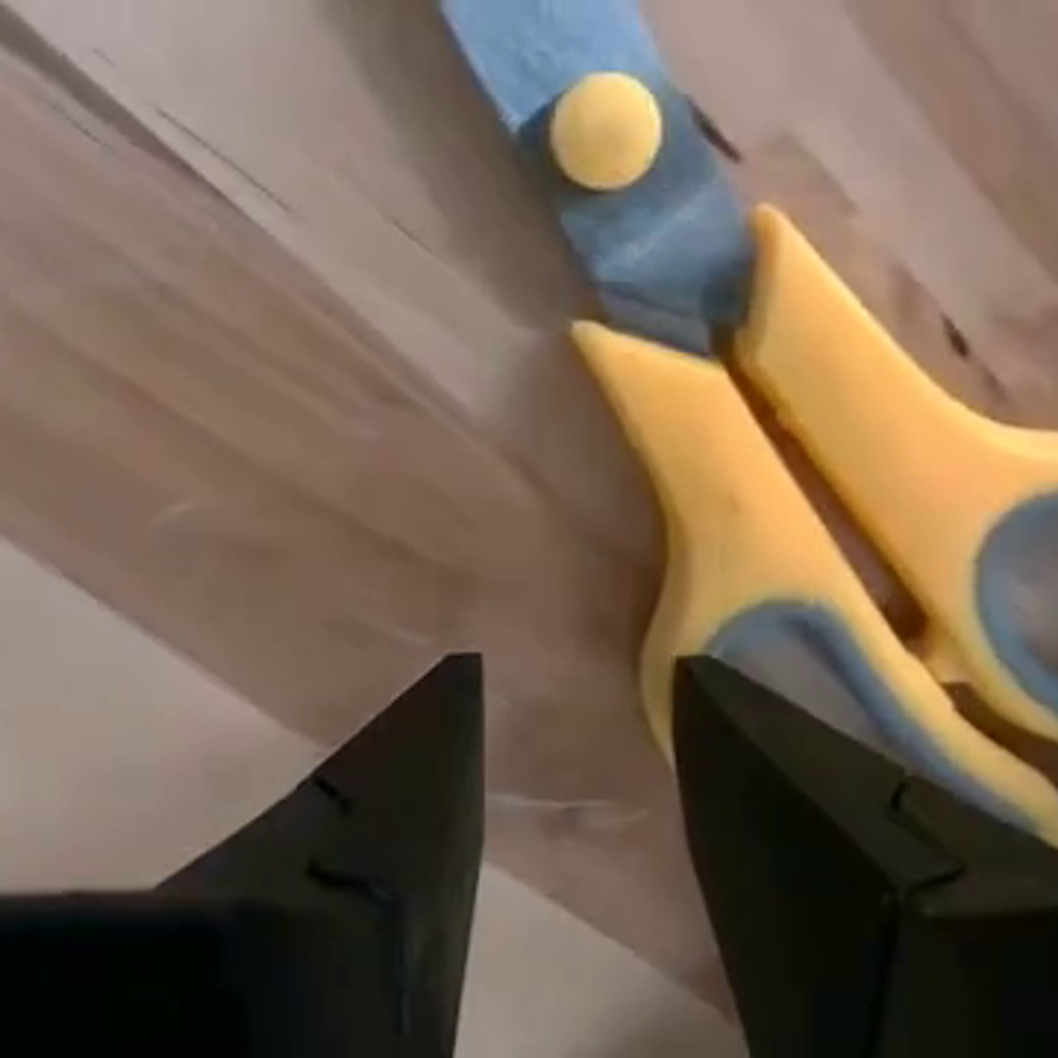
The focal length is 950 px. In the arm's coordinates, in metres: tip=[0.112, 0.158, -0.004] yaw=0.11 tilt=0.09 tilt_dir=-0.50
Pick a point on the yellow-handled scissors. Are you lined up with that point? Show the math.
Yellow-handled scissors: pixel (903, 436)
Spot straight below the gripper: (579, 633)
Error right in the image ≈ 0.035 m
Error up in the image ≈ 0.027 m
Image right, in the arm's axes = (cos(yaw), sin(yaw)) = (cos(0.11), sin(0.11)) = (0.994, 0.110)
Image up, in the arm's axes = (-sin(yaw), cos(yaw)) = (-0.110, 0.994)
Move = error right × image right + error up × image up = 0.035 × (0.994, 0.110) + 0.027 × (-0.110, 0.994) = (0.032, 0.031) m
Goal = tip + move = (0.112, 0.158) + (0.032, 0.031) = (0.144, 0.189) m
Length of the move = √(0.032² + 0.031²) = 0.045 m
Lined up (within 0.02 m)? 0.045 ≥ 0.02, so no
